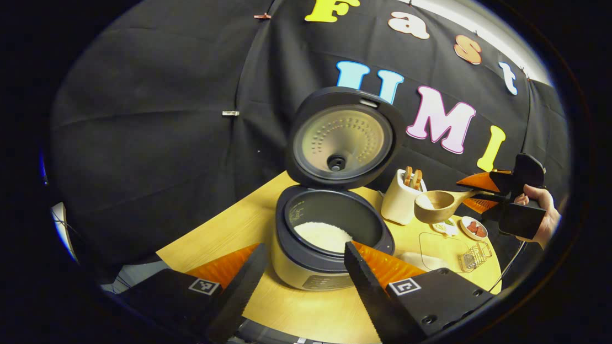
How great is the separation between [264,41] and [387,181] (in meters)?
1.148

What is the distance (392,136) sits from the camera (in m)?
0.315

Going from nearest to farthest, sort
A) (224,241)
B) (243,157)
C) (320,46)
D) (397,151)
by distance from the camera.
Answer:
(397,151), (224,241), (320,46), (243,157)

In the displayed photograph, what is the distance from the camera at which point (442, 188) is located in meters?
0.741

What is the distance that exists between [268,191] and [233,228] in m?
0.246

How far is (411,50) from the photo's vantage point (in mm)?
550

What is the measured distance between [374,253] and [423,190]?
555mm

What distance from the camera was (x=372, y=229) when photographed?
34.3 cm

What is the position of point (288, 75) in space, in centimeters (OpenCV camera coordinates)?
(-9.4, -57.5, 79.9)

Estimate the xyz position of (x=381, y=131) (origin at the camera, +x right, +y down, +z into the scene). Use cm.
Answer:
(14.7, -8.9, 31.5)

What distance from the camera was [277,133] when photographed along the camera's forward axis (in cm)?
94.3

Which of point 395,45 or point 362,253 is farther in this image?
point 395,45

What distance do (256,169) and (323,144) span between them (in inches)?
30.69

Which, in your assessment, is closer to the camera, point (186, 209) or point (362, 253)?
point (362, 253)

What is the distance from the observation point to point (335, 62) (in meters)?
0.720

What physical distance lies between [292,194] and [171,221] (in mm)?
752

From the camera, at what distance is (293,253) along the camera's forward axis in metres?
0.236

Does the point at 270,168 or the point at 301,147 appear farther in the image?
the point at 270,168

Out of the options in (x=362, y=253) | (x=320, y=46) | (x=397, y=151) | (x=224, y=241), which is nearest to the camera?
(x=362, y=253)

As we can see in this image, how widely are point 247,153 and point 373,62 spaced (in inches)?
35.56

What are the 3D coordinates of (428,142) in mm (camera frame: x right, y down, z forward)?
(603, -157, 704)

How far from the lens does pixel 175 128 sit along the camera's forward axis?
1.900ft

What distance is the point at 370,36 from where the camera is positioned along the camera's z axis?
59.5 centimetres
